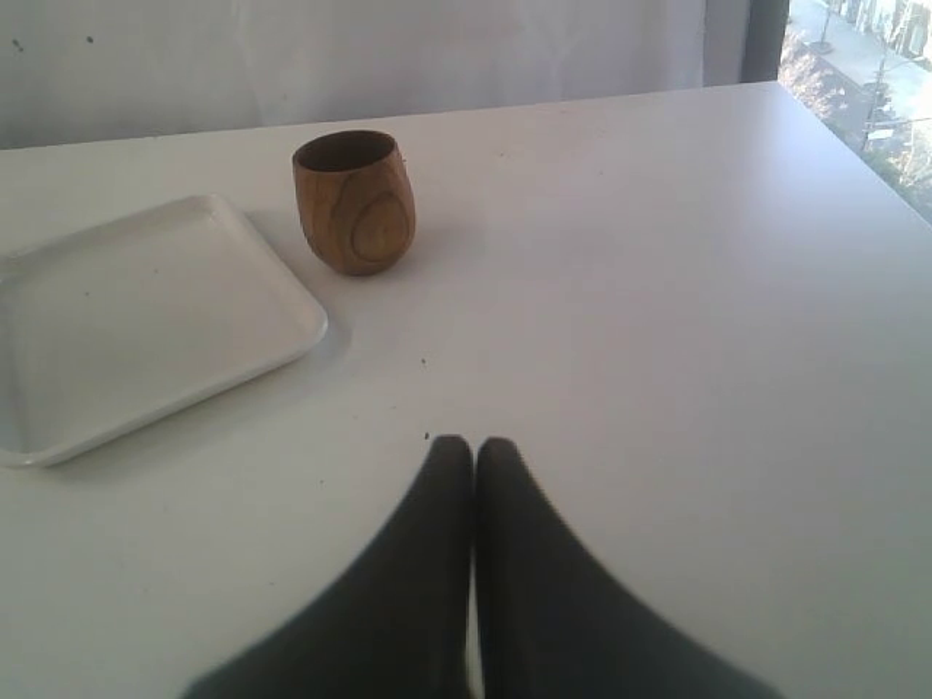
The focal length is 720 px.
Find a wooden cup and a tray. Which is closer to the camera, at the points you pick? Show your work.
Wooden cup: at (353, 201), depth ≈ 46.7 cm
Tray: at (88, 423), depth ≈ 39.5 cm
Compare the depths: 39.5 < 46.7
Closer to the camera: tray
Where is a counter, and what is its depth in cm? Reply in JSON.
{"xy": [699, 291], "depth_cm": 44.2}
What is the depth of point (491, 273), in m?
0.485
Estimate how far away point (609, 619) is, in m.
0.068
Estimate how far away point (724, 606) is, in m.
0.272
